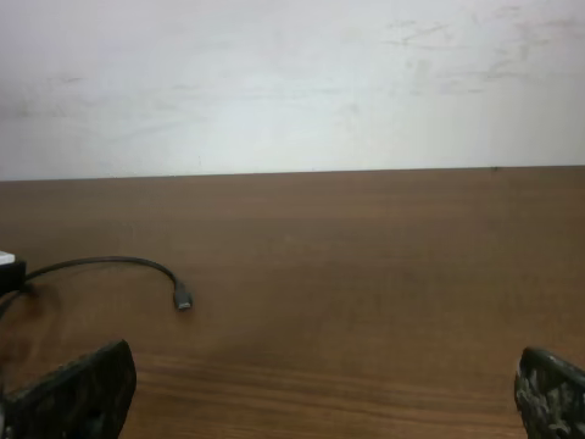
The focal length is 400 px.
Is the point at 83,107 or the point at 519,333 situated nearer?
the point at 519,333

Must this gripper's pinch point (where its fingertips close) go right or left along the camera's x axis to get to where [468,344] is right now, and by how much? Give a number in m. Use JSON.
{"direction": "right", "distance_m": 0.131}

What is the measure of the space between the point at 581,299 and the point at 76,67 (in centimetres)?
75.1

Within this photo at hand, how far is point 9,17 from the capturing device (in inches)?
25.36

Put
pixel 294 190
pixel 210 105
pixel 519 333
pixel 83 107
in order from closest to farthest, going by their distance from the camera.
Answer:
1. pixel 519 333
2. pixel 294 190
3. pixel 210 105
4. pixel 83 107

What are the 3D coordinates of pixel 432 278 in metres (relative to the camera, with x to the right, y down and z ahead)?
(0.137, 0.058, 0.377)

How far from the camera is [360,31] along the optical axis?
0.533m

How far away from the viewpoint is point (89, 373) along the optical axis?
81mm

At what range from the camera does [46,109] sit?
709 millimetres

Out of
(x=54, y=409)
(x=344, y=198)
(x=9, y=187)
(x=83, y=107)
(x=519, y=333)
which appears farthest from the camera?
(x=9, y=187)

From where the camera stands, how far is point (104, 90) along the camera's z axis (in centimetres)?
66.7

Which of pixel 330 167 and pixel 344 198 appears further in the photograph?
pixel 330 167

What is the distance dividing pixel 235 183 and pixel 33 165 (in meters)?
0.410

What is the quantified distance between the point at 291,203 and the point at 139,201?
0.815ft

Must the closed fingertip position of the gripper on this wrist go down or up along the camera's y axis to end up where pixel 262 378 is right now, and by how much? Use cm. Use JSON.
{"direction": "down", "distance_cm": 8.8}

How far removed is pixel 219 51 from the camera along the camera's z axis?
23.32 inches

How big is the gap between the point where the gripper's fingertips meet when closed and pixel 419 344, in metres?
0.243

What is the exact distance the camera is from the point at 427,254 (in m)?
0.412

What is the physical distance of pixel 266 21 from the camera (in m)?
0.556

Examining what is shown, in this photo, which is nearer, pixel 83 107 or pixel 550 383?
pixel 550 383

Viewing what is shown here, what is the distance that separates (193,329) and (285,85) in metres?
0.384

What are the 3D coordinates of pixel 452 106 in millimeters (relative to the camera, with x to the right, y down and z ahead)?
(232, -163, 550)

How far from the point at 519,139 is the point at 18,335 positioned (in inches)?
25.64

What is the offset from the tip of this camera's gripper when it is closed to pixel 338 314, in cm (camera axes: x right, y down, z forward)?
(3.4, 5.1, 26.0)

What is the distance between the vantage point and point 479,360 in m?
0.287

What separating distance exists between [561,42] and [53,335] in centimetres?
67.2

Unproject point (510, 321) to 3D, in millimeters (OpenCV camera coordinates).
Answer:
(182, 85, 313)
